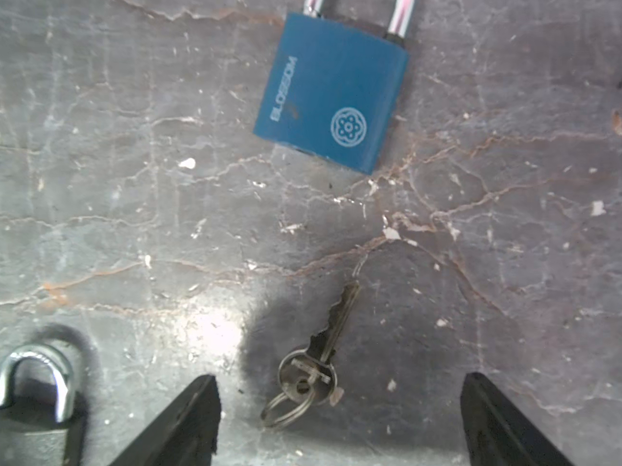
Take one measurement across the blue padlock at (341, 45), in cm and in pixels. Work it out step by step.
True size ≈ 3.7 cm
Edges: (284, 28), (407, 65)
Size in pixels = √((407 - 284)² + (65 - 28)²) = 128 px
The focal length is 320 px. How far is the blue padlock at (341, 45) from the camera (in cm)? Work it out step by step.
Distance from the camera = focal length × true size / size in pixels = 320 × 3.7 / 128 = 9.2 cm
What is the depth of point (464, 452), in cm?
10.7
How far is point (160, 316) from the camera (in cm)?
11.3
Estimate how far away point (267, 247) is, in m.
0.109
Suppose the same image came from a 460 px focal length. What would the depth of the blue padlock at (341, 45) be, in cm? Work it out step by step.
Distance from the camera = focal length × true size / size in pixels = 460 × 3.7 / 128 = 13.3 cm
